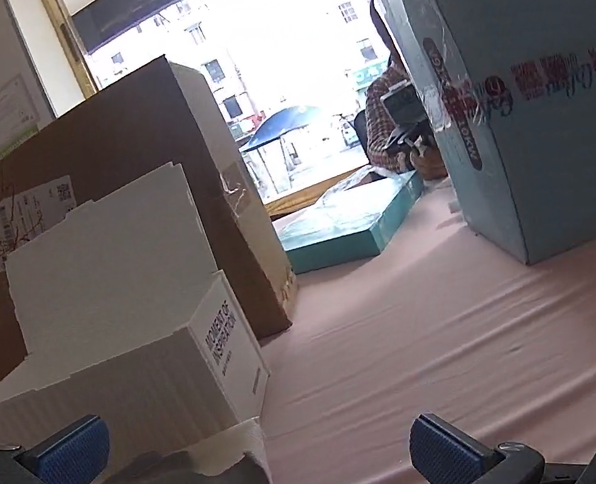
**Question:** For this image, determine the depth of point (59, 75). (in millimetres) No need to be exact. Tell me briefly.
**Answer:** It's roughly 1780 mm from the lens.

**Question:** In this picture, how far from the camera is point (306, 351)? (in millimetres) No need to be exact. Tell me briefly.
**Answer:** 391 mm from the camera.

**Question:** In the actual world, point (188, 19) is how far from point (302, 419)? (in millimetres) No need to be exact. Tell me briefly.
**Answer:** Somewhere around 3871 mm.

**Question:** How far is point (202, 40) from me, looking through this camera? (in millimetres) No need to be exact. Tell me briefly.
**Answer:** About 3580 mm.

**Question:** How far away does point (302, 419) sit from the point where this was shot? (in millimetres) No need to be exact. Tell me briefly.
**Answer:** I'd say 294 mm.

